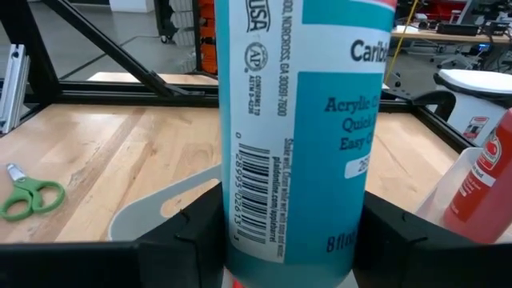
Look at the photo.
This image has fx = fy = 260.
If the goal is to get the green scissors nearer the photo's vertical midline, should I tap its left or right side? Left
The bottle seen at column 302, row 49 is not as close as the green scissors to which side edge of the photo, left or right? Left
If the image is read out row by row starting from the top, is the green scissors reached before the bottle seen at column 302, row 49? No
